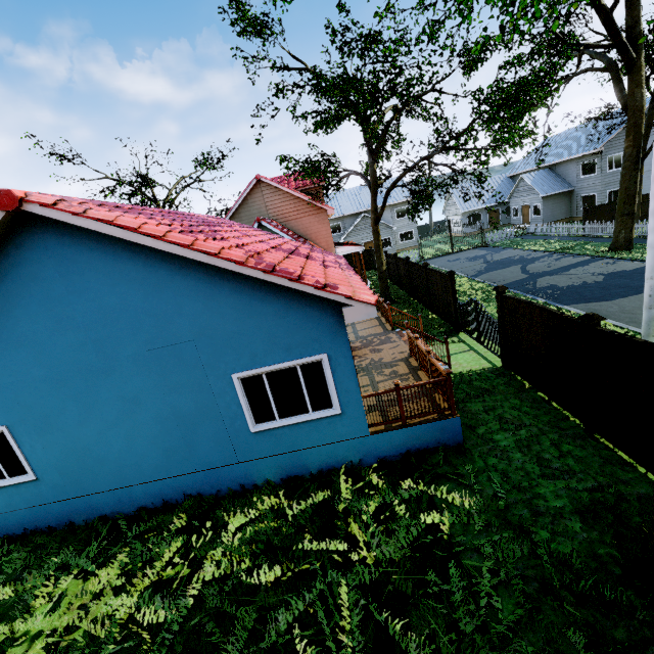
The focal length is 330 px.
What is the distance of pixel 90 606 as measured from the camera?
578 cm

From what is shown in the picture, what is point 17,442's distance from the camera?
709 centimetres

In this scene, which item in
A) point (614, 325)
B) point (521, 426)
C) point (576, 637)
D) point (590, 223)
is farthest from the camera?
point (590, 223)

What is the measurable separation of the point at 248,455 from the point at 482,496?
15.7 ft

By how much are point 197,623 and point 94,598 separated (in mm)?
2641

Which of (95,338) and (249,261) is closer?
(249,261)

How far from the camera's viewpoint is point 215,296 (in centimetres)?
627

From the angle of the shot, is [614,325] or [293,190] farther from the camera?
[293,190]

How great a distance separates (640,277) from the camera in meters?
15.3

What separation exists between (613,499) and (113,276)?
9.58 meters

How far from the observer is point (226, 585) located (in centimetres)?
579

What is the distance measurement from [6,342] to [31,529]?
4728mm

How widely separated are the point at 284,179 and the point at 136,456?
20.8 m

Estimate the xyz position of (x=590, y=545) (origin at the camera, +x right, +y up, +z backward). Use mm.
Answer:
(3898, -3232, -4844)

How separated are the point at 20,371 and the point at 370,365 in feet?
28.2

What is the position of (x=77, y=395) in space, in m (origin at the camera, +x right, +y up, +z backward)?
(-5.20, -1.44, -6.80)

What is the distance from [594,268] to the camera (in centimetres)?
1830

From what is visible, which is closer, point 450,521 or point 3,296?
point 450,521

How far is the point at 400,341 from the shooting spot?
11.9 meters

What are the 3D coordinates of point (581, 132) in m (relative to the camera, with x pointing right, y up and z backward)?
(27.29, 20.84, -35.00)

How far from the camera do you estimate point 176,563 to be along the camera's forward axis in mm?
6395

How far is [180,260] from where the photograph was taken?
19.9 feet

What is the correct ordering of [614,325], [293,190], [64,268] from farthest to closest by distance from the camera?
[293,190], [614,325], [64,268]
